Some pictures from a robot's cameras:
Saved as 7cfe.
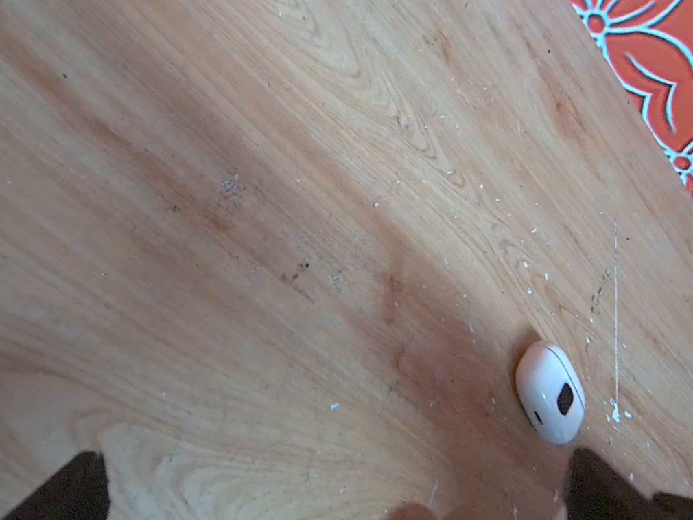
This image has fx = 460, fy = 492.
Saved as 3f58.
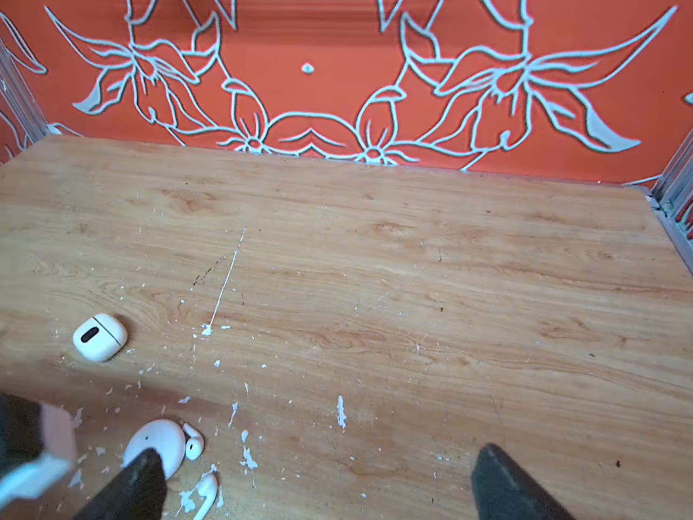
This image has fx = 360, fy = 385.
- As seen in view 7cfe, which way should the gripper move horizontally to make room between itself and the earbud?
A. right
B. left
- B. left
